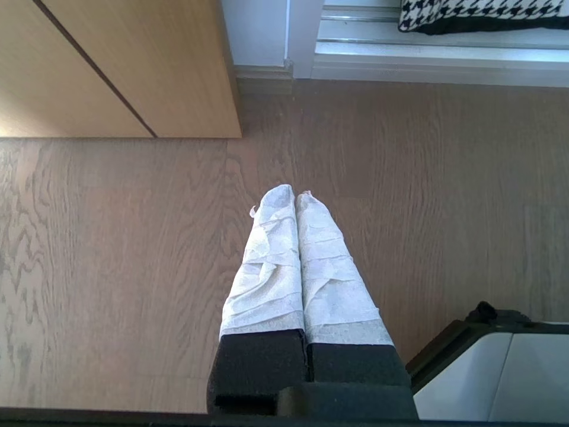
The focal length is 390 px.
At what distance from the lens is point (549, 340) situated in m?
0.435

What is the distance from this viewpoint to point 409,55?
2.253 ft

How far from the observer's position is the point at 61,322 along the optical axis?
0.658 metres

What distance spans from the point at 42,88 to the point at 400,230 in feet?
2.004

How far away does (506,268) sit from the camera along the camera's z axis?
2.341 ft

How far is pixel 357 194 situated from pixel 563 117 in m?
0.415

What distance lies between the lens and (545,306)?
0.707m

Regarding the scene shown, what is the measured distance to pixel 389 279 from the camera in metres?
0.702

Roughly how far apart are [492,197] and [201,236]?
21.06 inches

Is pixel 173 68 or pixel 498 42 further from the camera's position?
pixel 498 42

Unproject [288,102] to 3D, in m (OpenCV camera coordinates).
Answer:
(0.007, -0.209, 0.735)

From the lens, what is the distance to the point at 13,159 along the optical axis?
688mm

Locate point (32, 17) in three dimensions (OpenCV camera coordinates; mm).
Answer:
(-243, -190, 353)

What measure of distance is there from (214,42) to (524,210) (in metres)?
0.628

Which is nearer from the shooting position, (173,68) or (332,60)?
(173,68)

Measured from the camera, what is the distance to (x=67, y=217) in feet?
2.235

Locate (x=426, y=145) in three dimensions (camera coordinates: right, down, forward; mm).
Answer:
(261, -127, 738)

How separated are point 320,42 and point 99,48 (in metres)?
0.399

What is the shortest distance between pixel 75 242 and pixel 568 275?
88.8cm

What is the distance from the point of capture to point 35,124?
0.617 metres

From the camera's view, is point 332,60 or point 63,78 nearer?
point 63,78
